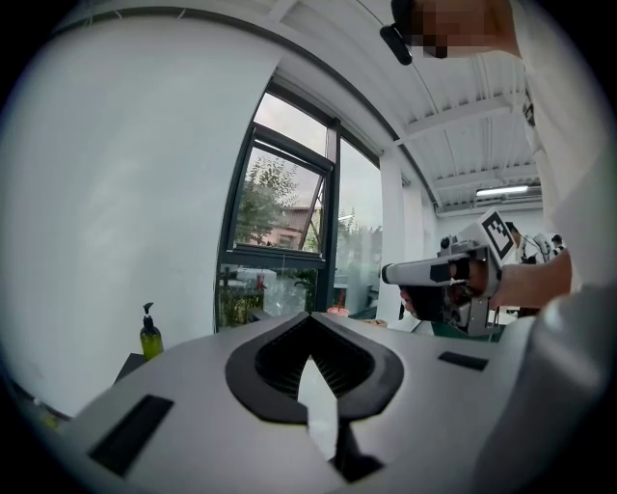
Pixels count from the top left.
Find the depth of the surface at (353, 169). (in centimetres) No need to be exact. 155 cm.
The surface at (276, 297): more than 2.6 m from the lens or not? No.
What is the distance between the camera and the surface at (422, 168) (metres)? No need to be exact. 1.92 m.
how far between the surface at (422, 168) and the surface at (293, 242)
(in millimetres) 2552 mm.
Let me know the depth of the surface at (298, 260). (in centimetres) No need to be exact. 97 cm.
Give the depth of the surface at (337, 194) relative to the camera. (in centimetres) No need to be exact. 117 cm.
